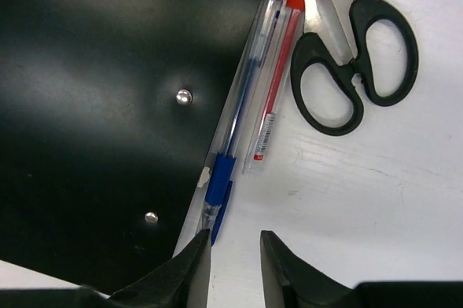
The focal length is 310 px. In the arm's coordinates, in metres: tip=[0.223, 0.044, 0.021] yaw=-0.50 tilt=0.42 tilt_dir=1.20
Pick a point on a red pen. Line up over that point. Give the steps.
Red pen: pixel (274, 86)
Spot straight below the gripper: (238, 203)
Gap right in the picture ≈ 0.018 m
Gap up in the picture ≈ 0.066 m
Picture right, in the arm's axes = (cos(yaw), sin(yaw)) = (cos(-0.50), sin(-0.50)) = (0.878, -0.479)
Picture up, in the arm's axes = (-sin(yaw), cos(yaw)) = (0.479, 0.878)
Move = gap right * picture right + gap up * picture up = 0.018 * (0.878, -0.479) + 0.066 * (0.479, 0.878) = (0.047, 0.049) m
New position = tip + move = (0.223, 0.044) + (0.047, 0.049) = (0.270, 0.093) m
Length of the move = sqrt(0.047^2 + 0.049^2) = 0.068 m
Lined up to begin with (within 0.02 m)? 0.068 >= 0.02, so no
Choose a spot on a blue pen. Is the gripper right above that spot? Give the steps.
Blue pen: pixel (235, 133)
Spot straight below the gripper: (238, 203)
Gap right in the picture ≈ -0.002 m
Gap up in the picture ≈ 0.042 m
Picture right, in the arm's axes = (cos(yaw), sin(yaw)) = (cos(-0.50), sin(-0.50)) = (0.878, -0.479)
Picture up, in the arm's axes = (-sin(yaw), cos(yaw)) = (0.479, 0.878)
Move = gap right * picture right + gap up * picture up = -0.002 * (0.878, -0.479) + 0.042 * (0.479, 0.878) = (0.018, 0.038) m
New position = tip + move = (0.223, 0.044) + (0.018, 0.038) = (0.241, 0.082) m
Length of the move = sqrt(0.018^2 + 0.038^2) = 0.042 m
Lined up (within 0.02 m)? 0.042 >= 0.02, so no
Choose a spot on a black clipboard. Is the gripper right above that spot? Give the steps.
Black clipboard: pixel (86, 118)
Spot straight below the gripper: (238, 203)
Gap right in the picture ≈ -0.078 m
Gap up in the picture ≈ 0.051 m
Picture right, in the arm's axes = (cos(yaw), sin(yaw)) = (cos(-0.50), sin(-0.50)) = (0.878, -0.479)
Picture up, in the arm's axes = (-sin(yaw), cos(yaw)) = (0.479, 0.878)
Move = gap right * picture right + gap up * picture up = -0.078 * (0.878, -0.479) + 0.051 * (0.479, 0.878) = (-0.044, 0.082) m
New position = tip + move = (0.223, 0.044) + (-0.044, 0.082) = (0.179, 0.126) m
Length of the move = sqrt((-0.044)^2 + 0.082^2) = 0.093 m
Lined up (within 0.02 m)? 0.093 >= 0.02, so no
